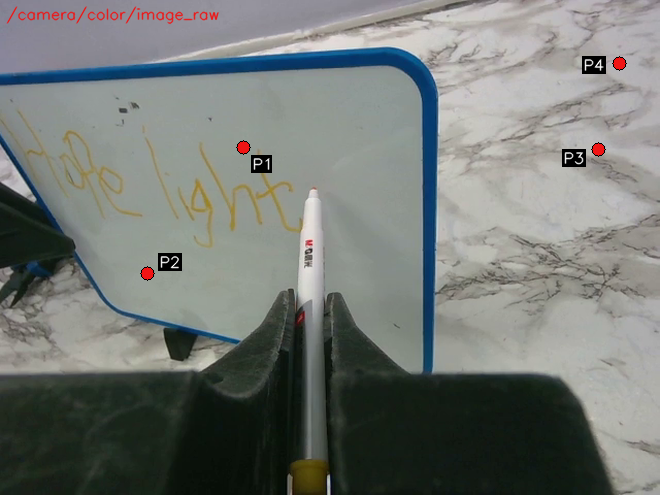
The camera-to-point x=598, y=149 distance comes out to 14 inches.
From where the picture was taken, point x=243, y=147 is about 8 inches away.
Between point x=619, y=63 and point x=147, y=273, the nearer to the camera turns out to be point x=147, y=273.
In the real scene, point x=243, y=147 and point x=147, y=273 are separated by 6 inches, point to point.
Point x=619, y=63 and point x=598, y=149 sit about 5 inches from each other.
